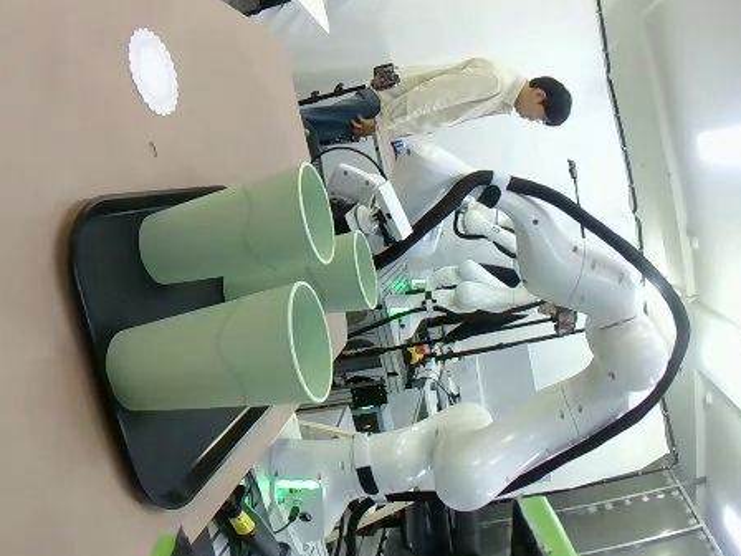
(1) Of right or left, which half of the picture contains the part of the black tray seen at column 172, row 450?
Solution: left
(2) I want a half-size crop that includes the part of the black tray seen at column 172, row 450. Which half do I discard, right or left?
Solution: right
